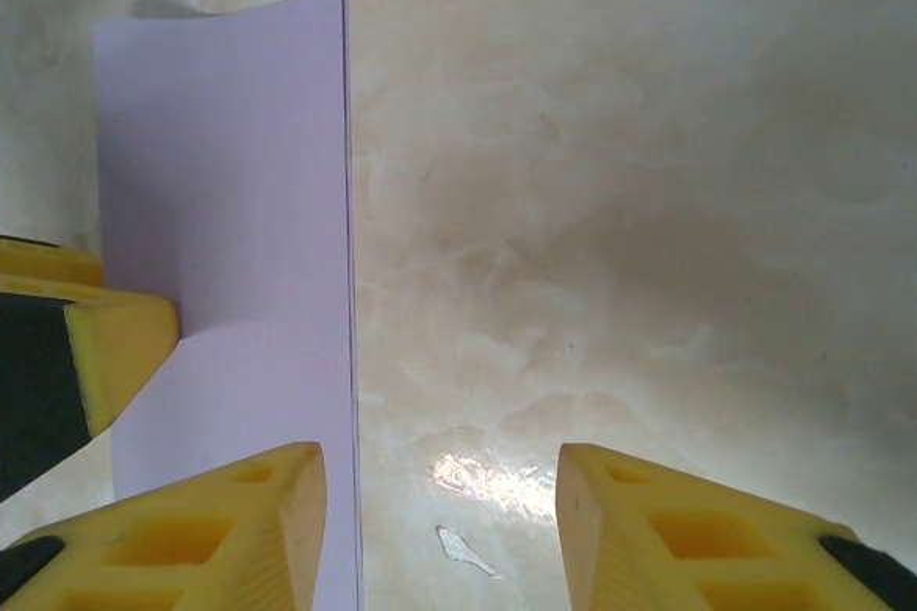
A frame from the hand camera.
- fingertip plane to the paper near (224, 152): 10.4 cm
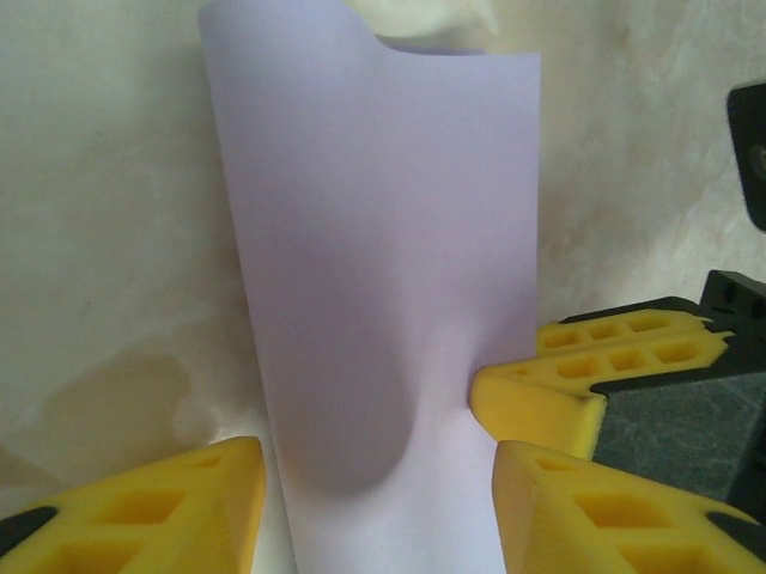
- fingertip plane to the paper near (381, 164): 3.5 cm
